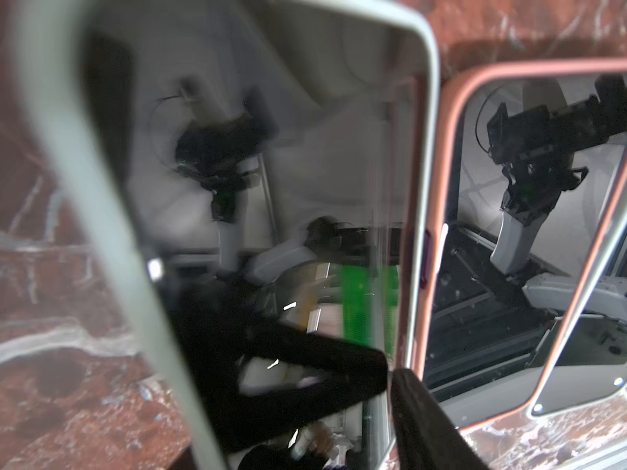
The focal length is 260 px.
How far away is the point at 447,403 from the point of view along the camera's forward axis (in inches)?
4.74

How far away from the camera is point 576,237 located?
9.3 cm

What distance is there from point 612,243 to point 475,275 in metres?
0.060

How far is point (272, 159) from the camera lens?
0.239 feet

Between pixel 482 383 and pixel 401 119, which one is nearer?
pixel 401 119

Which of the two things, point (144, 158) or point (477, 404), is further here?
point (477, 404)

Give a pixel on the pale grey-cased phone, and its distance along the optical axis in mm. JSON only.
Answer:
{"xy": [320, 143], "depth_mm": 73}

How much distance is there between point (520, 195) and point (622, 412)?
0.249m

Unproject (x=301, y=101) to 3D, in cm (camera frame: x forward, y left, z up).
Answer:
(6.8, 0.3, 3.2)

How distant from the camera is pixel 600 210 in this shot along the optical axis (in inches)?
3.54

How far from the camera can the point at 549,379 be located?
0.130 meters

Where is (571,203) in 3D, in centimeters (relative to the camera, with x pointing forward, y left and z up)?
(8.6, -9.0, 1.0)

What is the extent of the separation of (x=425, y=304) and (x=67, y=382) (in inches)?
4.75

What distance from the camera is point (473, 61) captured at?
71 mm

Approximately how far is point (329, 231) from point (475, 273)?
0.056 meters

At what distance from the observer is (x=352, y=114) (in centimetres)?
7.2

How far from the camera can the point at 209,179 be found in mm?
72

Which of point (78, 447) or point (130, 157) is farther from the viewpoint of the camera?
point (78, 447)
